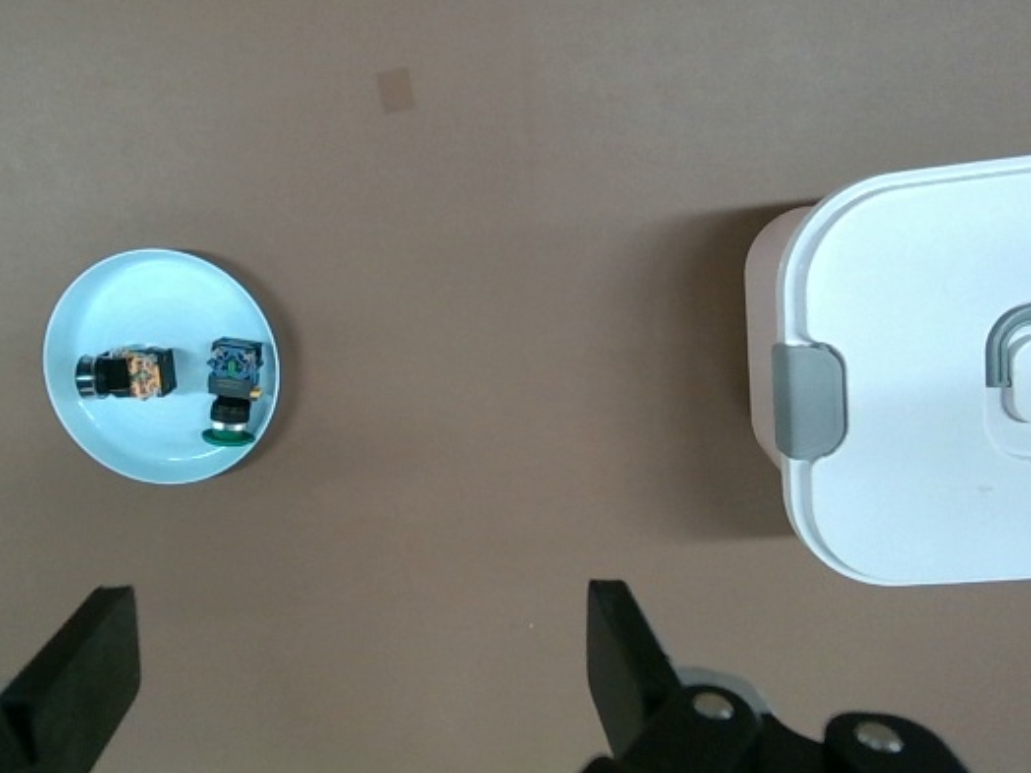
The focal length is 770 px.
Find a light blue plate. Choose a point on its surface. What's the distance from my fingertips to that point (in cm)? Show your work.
Where the fingertips would meet: at (367, 597), depth ≈ 16.4 cm
Light blue plate: at (148, 296), depth ≈ 58.7 cm
Forward = object depth - fingertip depth = 58.7 - 16.4 = 42.3 cm
Right of the fingertips ≈ -19.6 cm
Down from the fingertips ≈ -7.3 cm
Distance = √(forward² + right² + down²) = √(42.3² + (-19.6)² + (-7.3)²) = 47.2 cm
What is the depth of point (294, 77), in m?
0.559
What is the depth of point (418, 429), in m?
0.595
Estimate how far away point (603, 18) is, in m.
0.539
